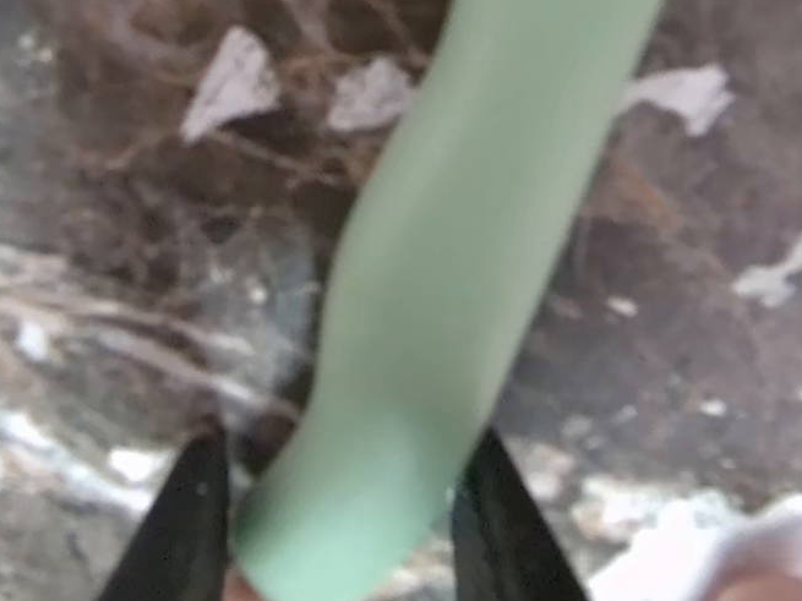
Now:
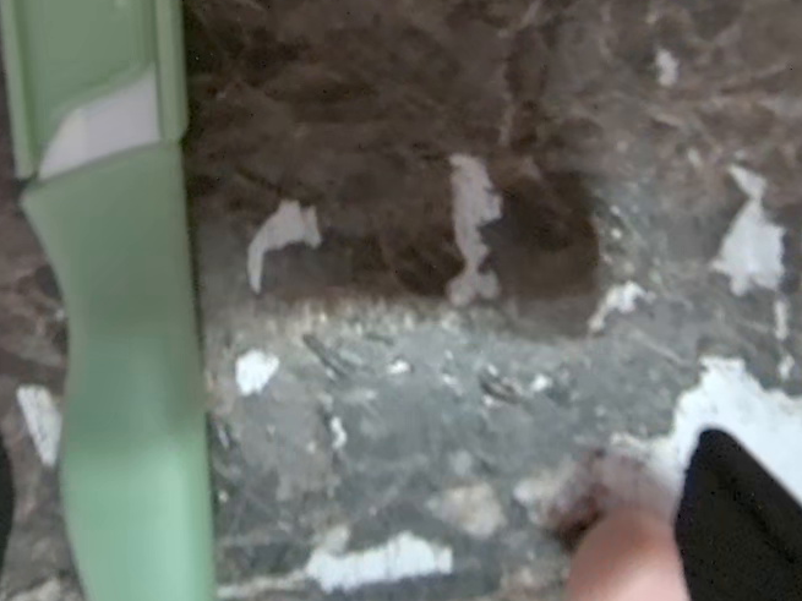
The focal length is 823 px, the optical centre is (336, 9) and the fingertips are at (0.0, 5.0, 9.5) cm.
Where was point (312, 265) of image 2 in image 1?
[667, 150]
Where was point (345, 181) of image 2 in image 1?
[788, 95]
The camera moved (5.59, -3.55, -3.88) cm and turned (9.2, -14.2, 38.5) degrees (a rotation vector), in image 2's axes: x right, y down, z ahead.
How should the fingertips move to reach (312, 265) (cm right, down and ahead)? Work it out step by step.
In image 1: (667, 150)
Lens distortion: small
Without the rotation = (667, 150) rotated by (-9.2, 14.2, -38.5) degrees = (998, -44)
Parallax in x = 998 - 312 = 686 px
Pixels from centre = 998 - 336 = 662 px
Depth = (focal length × move right - pixels from centre × move ahead) / parallax = (823 × 5.59 - 662 × (-3.88)) / 686 = (4600.57 - (-2568.56)) / 686 = 7169.13 / 686 = 10.5 cm
Right of the camera ≈ -0.3 cm
Down from the camera ≈ 3.1 cm
From the fingertips = (right, down, depth) - fingertips = (-0.3, 3.1, 10.5) - (0.0, 5.0, 9.5) = (-0.3, -1.9, 1.0) cm
Would the fingertips close on that exact spot? no
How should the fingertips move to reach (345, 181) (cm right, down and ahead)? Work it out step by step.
In image 1: (788, 95)
Lens distortion: small
Without the rotation = (788, 95) rotated by (-9.2, 14.2, -38.5) degrees = (1076, -187)
Parallax in x = 1076 - 345 = 731 px
Pixels from centre = 1076 - 336 = 740 px
Depth = (focal length × move right - pixels from centre × move ahead) / parallax = (823 × 5.59 - 740 × (-3.88)) / 731 = (4600.57 - (-2871.2)) / 731 = 7471.77 / 731 = 10.2 cm
Right of the camera = (x - centre x) × depth / focal length = (345 - 336) × 10.2 / 823 = 0.1 cm
Down from the camera = (y - centre y) × depth / focal length = (181 - 9) × 10.2 / 823 = 2.1 cm
From the fingertips = (right, down, depth) - fingertips = (0.1, 2.1, 10.2) - (0.0, 5.0, 9.5) = (0.1, -2.9, 0.7) cm
Would the fingertips close on that exact spot? no
